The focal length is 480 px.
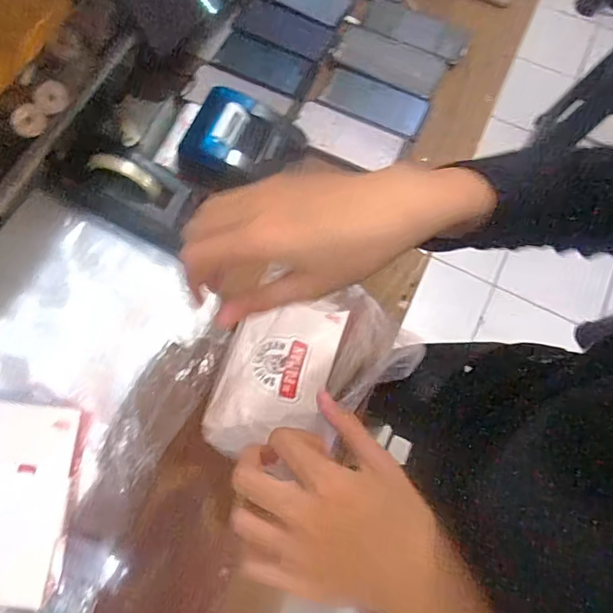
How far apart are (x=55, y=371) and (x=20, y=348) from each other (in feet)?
0.169

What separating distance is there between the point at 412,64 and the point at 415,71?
0.016 m

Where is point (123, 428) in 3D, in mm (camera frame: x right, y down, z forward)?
(-224, 144, 565)

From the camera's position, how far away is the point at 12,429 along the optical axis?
47.5cm

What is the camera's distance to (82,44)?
0.582 m

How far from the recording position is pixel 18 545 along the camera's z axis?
0.456 m

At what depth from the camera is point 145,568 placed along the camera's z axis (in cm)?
54.5

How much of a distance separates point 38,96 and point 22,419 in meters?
0.401

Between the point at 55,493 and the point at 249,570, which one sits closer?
the point at 249,570

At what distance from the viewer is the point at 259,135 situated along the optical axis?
0.639 m

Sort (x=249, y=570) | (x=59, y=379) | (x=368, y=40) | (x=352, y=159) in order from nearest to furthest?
(x=249, y=570) → (x=59, y=379) → (x=352, y=159) → (x=368, y=40)

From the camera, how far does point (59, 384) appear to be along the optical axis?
55.2 centimetres

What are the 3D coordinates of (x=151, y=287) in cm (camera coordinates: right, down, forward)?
(-20.6, -2.6, 60.3)

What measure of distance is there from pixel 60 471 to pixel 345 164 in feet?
1.803

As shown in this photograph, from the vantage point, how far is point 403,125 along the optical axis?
75.0cm

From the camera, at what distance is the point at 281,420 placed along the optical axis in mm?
532

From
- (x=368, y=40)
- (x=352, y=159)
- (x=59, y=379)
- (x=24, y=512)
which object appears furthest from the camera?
(x=368, y=40)

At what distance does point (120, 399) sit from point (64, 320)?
122 millimetres

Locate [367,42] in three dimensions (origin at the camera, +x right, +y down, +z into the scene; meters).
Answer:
(0.097, -0.452, 0.808)

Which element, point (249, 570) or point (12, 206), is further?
point (12, 206)

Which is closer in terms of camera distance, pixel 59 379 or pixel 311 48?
pixel 59 379

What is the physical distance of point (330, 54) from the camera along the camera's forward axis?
784 mm

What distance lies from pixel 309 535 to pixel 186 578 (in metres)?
0.360
